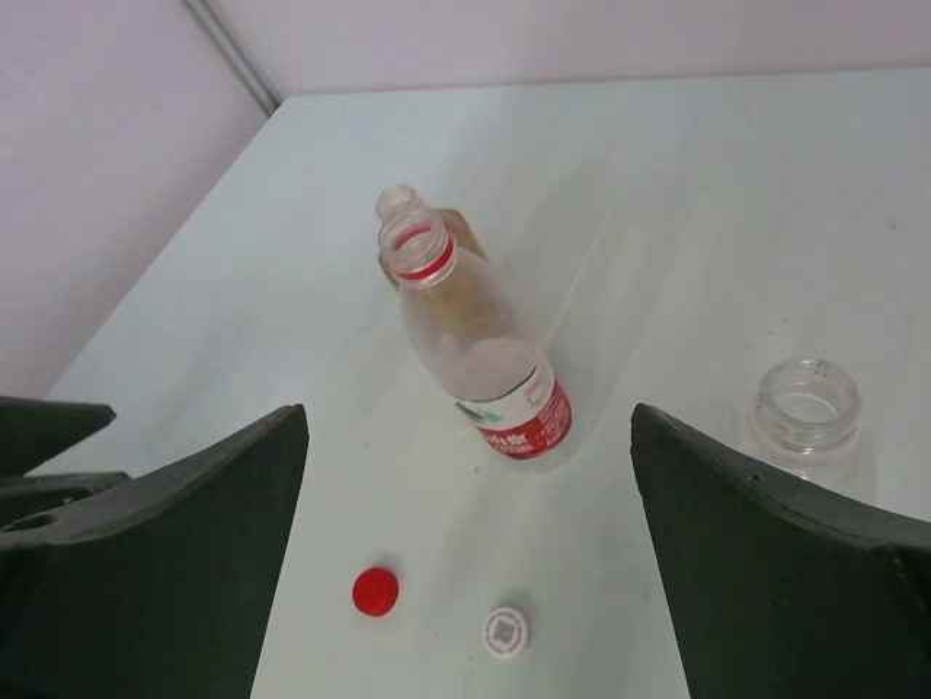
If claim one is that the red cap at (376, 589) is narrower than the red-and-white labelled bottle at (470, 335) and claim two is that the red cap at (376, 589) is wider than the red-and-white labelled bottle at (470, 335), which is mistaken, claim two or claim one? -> claim two
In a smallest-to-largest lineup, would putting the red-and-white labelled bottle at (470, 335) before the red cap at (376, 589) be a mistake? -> yes
